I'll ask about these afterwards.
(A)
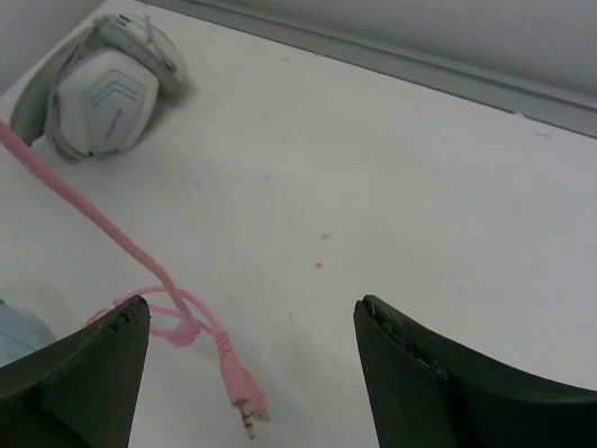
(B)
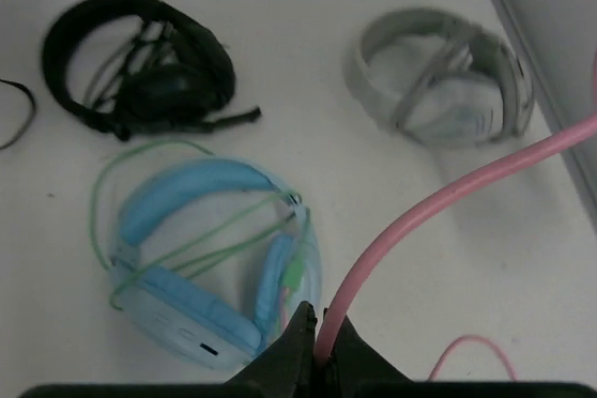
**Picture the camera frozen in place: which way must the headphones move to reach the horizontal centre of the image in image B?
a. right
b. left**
b

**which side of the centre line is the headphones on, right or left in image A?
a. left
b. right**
a

